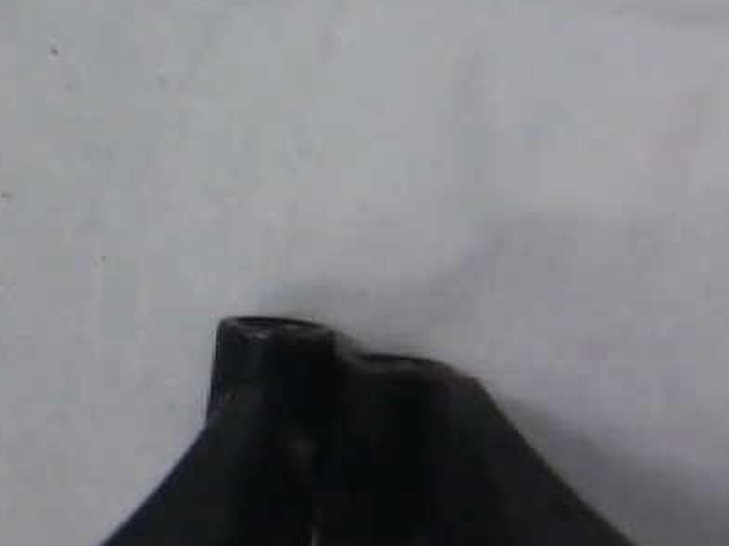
* **depth reading for the surface at column 536, row 69:** 14 centimeters.
* **the surface at column 80, row 13 depth from viewpoint:** 15 centimeters.
* **viewer distance to the counter at column 582, row 61:** 14 centimeters.
* **the surface at column 598, row 484 observed depth:** 14 centimeters.
* **real distance the surface at column 427, row 456 to the counter at column 582, row 61:** 6 centimeters.
* **measured depth of the surface at column 61, row 251:** 15 centimeters.
* **Euclidean distance the surface at column 61, row 251 to the surface at column 80, row 13:** 4 centimeters.
